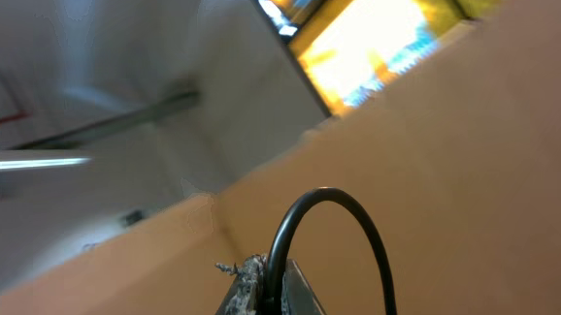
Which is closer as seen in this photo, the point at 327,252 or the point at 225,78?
the point at 327,252

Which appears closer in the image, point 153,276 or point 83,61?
point 153,276

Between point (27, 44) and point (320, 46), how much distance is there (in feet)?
8.745

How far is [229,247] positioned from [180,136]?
3.643 meters

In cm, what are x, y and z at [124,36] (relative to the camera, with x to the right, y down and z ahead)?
(-168.0, -130.8, 336.5)

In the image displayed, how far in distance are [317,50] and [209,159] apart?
7.278 feet

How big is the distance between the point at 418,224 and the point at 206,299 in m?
0.737

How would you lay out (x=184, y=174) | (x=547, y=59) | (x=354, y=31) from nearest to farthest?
(x=547, y=59) < (x=354, y=31) < (x=184, y=174)

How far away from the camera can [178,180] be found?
421.4 centimetres

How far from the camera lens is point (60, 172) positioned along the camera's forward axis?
362.1 centimetres

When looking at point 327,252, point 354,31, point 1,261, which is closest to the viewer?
point 327,252

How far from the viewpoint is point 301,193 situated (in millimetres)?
668

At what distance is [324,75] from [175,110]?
7.411 ft

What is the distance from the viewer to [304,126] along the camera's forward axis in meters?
3.273

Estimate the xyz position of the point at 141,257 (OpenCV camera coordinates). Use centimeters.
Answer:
(-41.7, 29.9, 93.6)

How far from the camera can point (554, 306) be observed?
38.8cm

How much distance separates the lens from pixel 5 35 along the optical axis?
2.591 metres

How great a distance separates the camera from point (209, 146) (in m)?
4.467

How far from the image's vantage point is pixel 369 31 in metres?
2.708

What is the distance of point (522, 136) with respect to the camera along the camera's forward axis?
36.3cm

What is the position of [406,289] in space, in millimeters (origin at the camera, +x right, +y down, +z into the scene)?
(216, 227, 540)

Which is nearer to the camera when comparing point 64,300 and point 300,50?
point 64,300

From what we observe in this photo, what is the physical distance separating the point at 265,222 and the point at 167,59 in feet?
11.321
